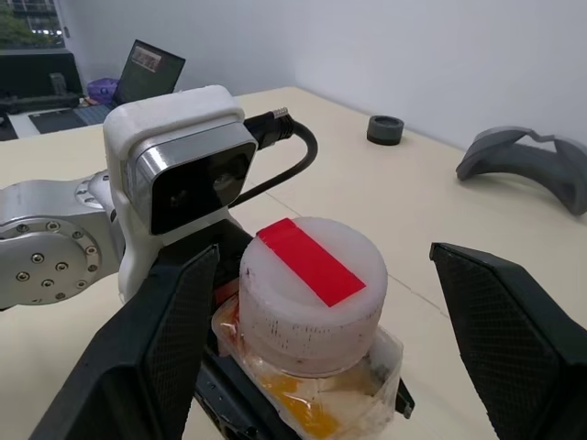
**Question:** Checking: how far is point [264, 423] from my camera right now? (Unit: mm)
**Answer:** Depth: 114 mm.

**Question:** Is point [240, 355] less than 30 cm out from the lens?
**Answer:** yes

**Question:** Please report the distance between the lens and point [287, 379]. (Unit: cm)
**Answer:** Close to 10.1 cm.

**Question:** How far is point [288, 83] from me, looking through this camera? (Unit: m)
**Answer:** 0.928 m, roughly.

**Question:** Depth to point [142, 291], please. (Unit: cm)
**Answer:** The depth is 7.1 cm.

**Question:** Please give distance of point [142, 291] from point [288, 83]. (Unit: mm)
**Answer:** About 933 mm apart.

